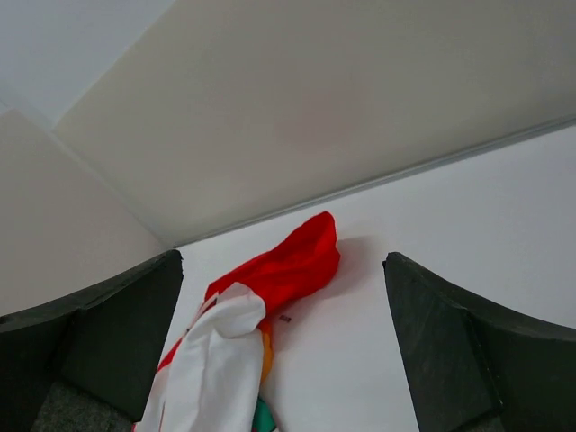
Say the depth of pixel (292, 292). Roughly is fine. Answer: Approx. 0.60 m
Say the depth of pixel (379, 105). Roughly is fine. Answer: Approx. 0.69 m
Say the depth of pixel (169, 214). Roughly is fine. Answer: Approx. 1.05 m
